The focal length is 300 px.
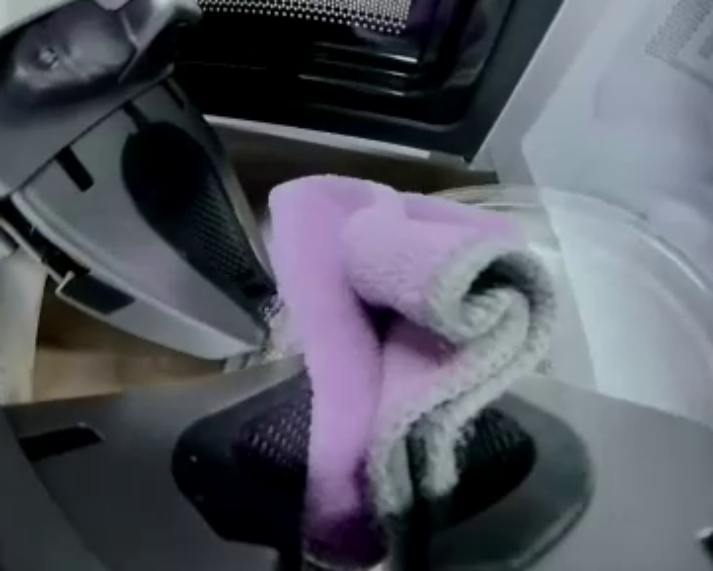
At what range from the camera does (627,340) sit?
110mm

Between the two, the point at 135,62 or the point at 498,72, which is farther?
the point at 498,72

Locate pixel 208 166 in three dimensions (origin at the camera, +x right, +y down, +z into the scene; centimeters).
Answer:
(-6.6, -4.8, 11.8)

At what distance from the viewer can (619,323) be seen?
113 mm

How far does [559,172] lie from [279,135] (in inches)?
6.90

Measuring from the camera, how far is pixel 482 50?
3.88 inches

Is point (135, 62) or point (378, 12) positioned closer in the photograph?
point (135, 62)

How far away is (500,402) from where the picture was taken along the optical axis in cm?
7.2

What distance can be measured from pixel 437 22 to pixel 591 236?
127mm

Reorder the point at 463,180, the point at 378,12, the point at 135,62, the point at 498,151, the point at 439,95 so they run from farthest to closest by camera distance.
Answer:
the point at 463,180, the point at 498,151, the point at 439,95, the point at 378,12, the point at 135,62

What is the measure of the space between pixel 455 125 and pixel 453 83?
0.093 ft

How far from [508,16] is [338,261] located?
0.399 feet

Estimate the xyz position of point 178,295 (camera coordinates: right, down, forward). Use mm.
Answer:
(-55, 5, 89)

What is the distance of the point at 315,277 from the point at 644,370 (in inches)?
6.01

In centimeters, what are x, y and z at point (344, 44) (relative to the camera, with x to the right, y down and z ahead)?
(-0.9, -11.8, 11.9)

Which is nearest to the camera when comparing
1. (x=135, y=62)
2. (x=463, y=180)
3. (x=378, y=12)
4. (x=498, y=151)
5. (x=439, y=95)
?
(x=135, y=62)

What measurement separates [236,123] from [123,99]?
0.112 m

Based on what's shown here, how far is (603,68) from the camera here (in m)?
0.086

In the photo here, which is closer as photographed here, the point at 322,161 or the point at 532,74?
the point at 532,74

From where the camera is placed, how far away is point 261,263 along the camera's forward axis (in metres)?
0.140

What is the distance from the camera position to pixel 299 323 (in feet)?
0.293

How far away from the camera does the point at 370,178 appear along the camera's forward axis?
18.0 cm

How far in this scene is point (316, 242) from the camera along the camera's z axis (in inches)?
3.90
